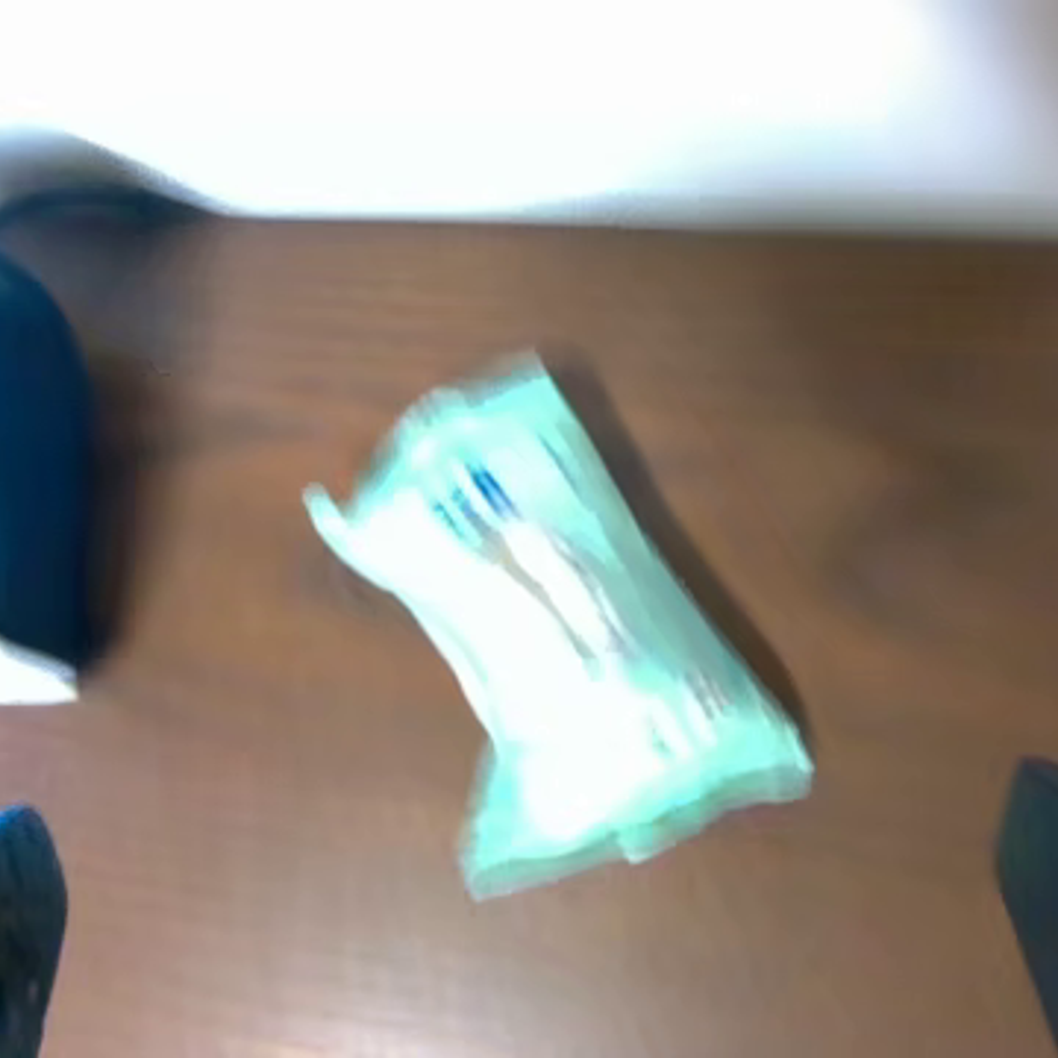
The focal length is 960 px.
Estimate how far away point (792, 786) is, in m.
0.228
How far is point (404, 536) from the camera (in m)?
0.248
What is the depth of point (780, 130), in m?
0.217
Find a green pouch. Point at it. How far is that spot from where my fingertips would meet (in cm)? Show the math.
Where the fingertips would meet: at (501, 875), depth ≈ 9.5 cm
Green pouch: at (645, 739), depth ≈ 22.9 cm
Forward = object depth - fingertip depth = 22.9 - 9.5 = 13.4 cm
Right of the fingertips ≈ 3.4 cm
Down from the fingertips ≈ 1.7 cm
Distance = sqrt(forward^2 + right^2 + down^2) = sqrt(13.4^2 + 3.4^2 + 1.7^2) = 13.9 cm
